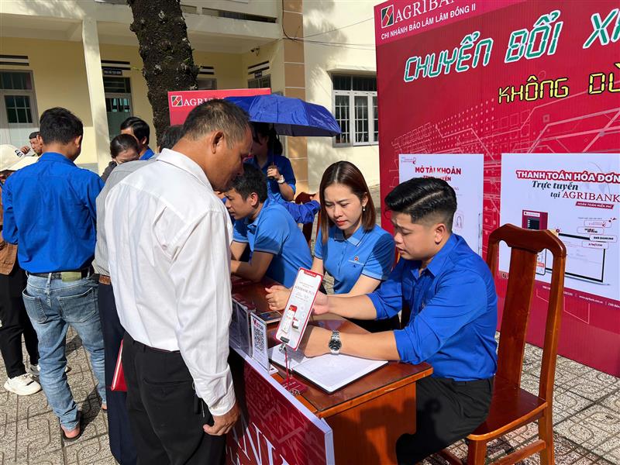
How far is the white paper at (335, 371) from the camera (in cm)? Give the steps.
Opposite edges: (268, 349), (381, 366)
Physical size ≈ 38.2 cm
Size in pixels = √((381 - 268)² + (366 - 349)²) = 114 px
Focal length ≈ 430 px
Depth = focal length · physical size / size in pixels = 430 · 38.2 / 114 = 144.1 cm
